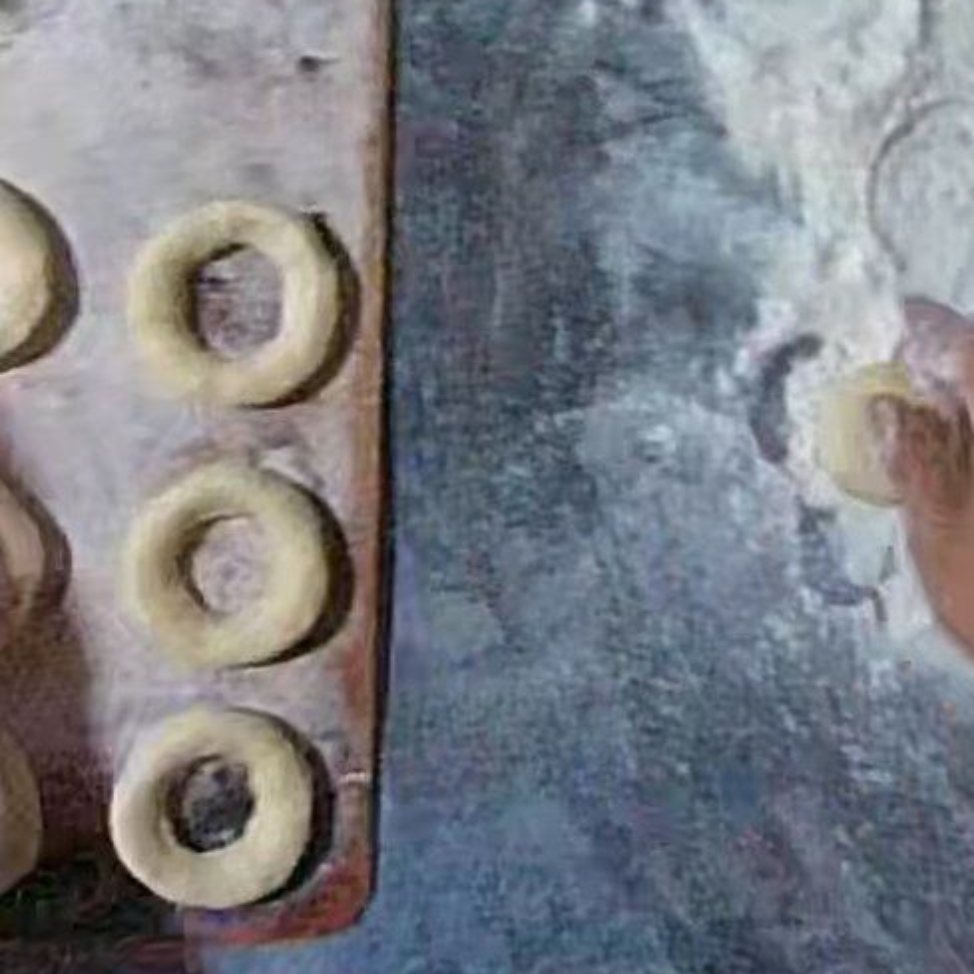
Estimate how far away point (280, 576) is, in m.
0.487
